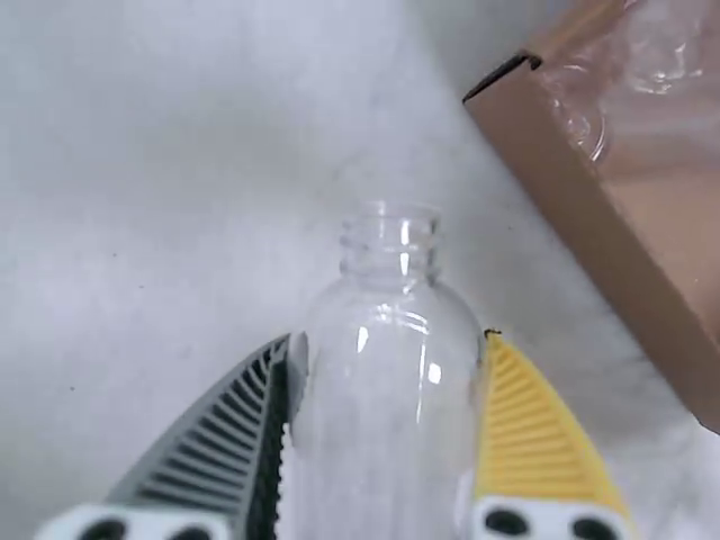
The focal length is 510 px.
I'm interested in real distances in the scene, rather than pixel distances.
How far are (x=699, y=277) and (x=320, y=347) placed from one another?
0.474 ft

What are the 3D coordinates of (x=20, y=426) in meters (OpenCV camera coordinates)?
(-0.109, 0.050, 0.164)

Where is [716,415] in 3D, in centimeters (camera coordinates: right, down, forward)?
(11.6, 4.7, 16.5)

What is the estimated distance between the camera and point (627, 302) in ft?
0.52

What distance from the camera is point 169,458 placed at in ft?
0.28

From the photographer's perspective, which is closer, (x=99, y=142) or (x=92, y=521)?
(x=92, y=521)

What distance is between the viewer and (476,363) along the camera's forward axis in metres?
0.12

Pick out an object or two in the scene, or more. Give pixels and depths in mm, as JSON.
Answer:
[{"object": "cardboard box", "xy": [608, 254], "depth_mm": 146}]

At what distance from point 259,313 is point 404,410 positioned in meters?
0.08

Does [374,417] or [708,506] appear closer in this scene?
[374,417]

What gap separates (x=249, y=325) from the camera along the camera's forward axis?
168 millimetres

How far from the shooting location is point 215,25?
0.16 meters

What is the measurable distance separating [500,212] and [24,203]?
0.502 feet

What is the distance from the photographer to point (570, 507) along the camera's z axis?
0.245 feet

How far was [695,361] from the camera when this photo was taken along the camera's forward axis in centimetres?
14.6

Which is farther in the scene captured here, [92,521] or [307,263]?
[307,263]

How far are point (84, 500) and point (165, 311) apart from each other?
0.07m

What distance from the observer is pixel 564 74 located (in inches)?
6.72
